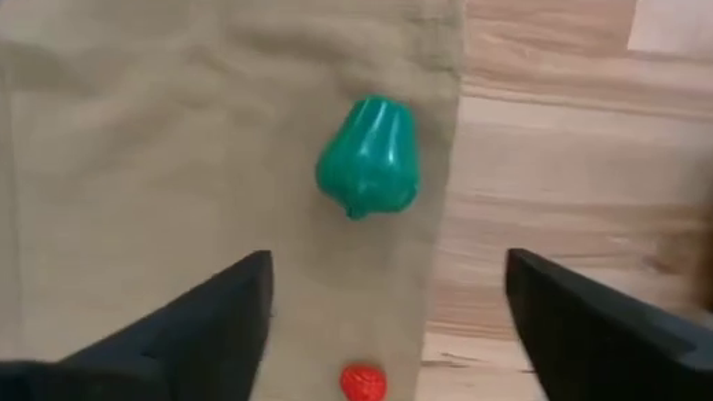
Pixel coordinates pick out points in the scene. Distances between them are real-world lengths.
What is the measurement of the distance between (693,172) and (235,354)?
268 millimetres

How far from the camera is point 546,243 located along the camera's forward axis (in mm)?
253

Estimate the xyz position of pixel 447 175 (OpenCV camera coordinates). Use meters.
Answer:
(0.050, -0.014, 0.244)

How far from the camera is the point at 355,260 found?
9.93 inches

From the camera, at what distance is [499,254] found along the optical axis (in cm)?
25.4

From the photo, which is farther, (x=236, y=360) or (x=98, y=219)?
(x=98, y=219)

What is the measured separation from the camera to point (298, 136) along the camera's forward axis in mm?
238

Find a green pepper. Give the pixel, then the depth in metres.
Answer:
(370, 155), 0.204 metres

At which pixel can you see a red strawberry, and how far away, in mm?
(364, 386), 260 mm

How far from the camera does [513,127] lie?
240 mm

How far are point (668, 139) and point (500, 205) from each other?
0.10 m

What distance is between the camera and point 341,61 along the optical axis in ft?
0.76

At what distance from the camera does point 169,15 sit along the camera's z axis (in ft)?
0.74

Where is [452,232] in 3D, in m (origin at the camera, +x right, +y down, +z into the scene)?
(0.054, 0.018, 0.251)

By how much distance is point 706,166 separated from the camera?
9.62 inches

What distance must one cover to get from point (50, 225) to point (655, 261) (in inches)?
13.53

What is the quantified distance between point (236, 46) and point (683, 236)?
10.57 inches

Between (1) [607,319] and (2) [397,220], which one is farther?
(2) [397,220]

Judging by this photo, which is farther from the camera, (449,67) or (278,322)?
(278,322)
